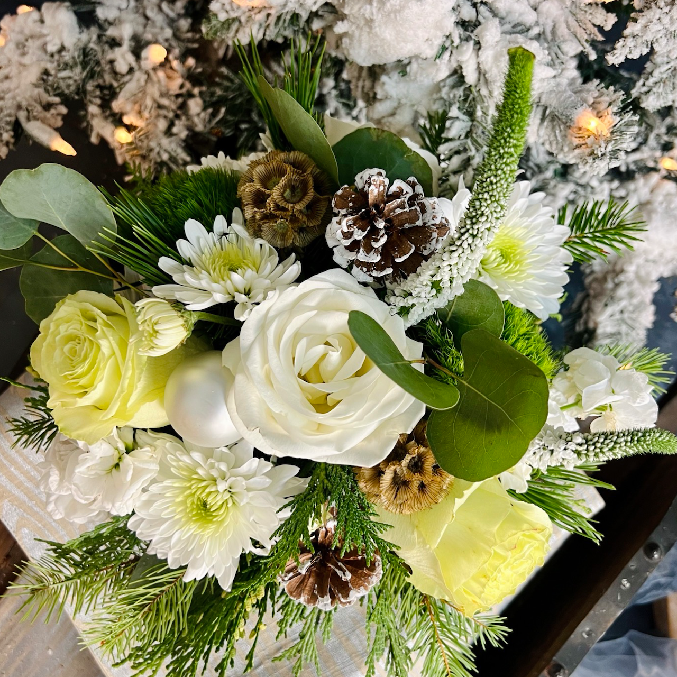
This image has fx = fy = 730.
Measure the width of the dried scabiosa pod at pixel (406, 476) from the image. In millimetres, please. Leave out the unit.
35
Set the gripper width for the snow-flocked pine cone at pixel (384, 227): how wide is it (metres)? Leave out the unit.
0.050
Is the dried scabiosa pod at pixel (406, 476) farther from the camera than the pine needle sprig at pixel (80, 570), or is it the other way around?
pine needle sprig
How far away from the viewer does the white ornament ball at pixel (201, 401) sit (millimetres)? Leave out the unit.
319
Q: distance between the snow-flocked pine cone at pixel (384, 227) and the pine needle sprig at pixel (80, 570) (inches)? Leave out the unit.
9.8
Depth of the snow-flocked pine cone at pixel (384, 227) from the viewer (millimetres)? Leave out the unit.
304
